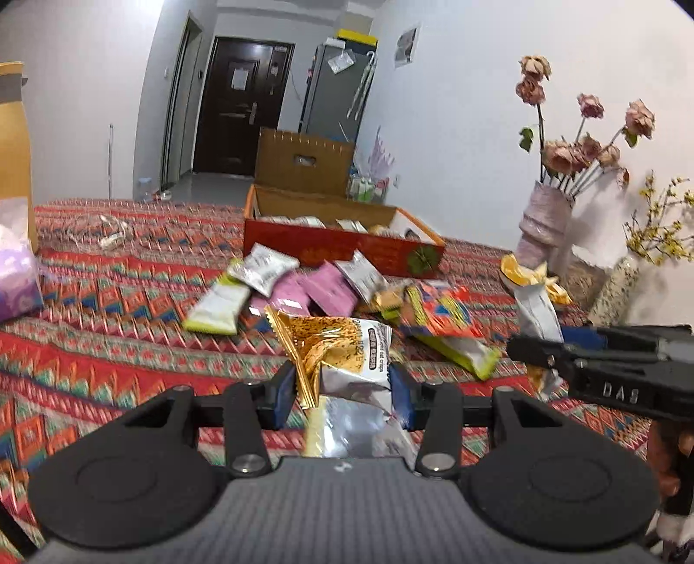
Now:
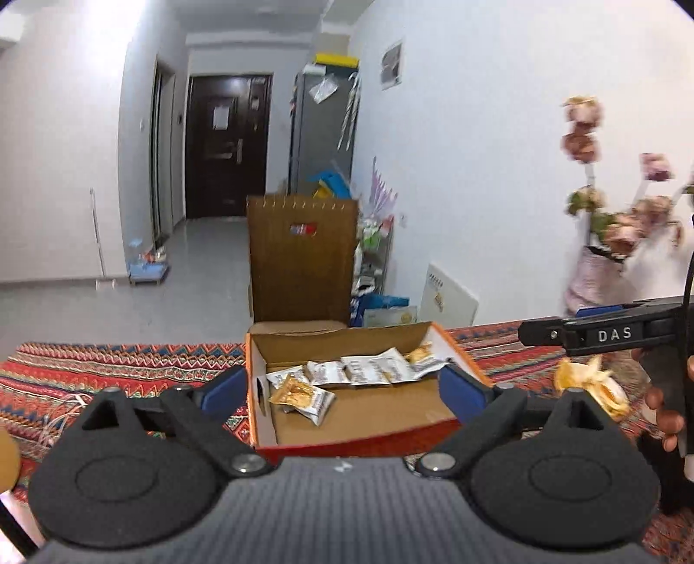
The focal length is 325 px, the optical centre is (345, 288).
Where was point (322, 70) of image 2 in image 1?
[342, 43]
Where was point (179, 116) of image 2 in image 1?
[200, 72]
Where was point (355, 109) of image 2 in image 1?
[368, 84]
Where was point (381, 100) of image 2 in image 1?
[392, 76]
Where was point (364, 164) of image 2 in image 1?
[369, 133]
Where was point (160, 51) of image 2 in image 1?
[192, 8]
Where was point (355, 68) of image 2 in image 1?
[373, 47]
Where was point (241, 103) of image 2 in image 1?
[261, 68]
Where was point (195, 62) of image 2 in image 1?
[222, 25]
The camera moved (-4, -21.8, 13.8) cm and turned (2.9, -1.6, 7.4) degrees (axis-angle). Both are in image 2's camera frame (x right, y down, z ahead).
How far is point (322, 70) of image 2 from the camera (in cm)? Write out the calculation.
In image 1: (342, 43)
Lens distortion: too large to triangulate
Estimated depth ≈ 234.5 cm
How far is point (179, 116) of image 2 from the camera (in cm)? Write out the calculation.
In image 1: (200, 72)
Lens distortion: too large to triangulate
Estimated depth ≈ 333.6 cm
